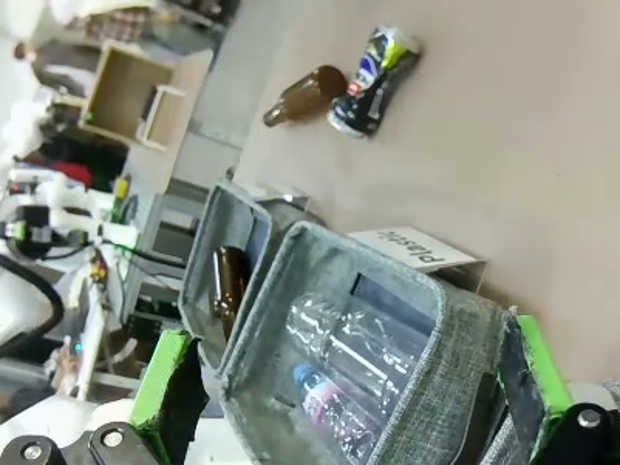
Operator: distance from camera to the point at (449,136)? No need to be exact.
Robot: Depth: 54 centimetres.
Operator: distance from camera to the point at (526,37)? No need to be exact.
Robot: Depth: 47 centimetres.
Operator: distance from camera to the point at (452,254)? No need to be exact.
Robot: Depth: 48 centimetres.
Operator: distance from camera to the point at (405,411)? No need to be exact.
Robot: Depth: 36 centimetres.
